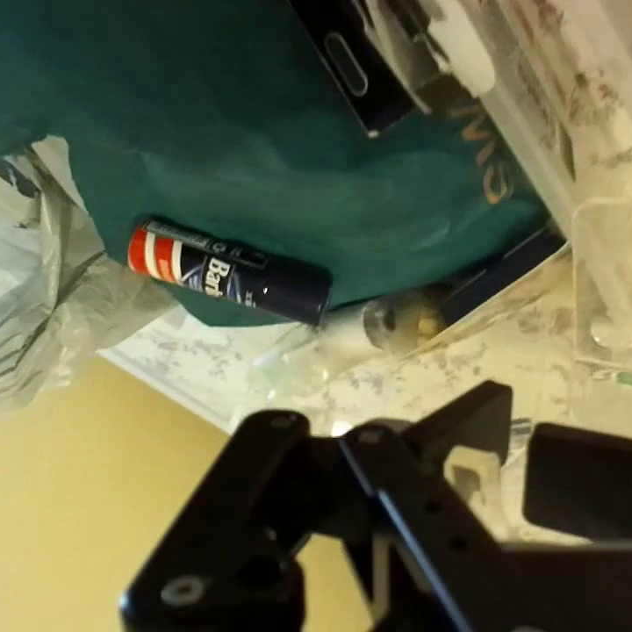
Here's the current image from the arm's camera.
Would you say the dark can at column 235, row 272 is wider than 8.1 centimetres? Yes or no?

No

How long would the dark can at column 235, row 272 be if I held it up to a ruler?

My estimate is 12.6 centimetres.

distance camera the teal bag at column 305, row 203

The depth is 35.2 centimetres.

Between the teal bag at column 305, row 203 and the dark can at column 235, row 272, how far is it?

Somewhere around 7.3 centimetres.

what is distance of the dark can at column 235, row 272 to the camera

Roughly 39.6 centimetres from the viewpoint.

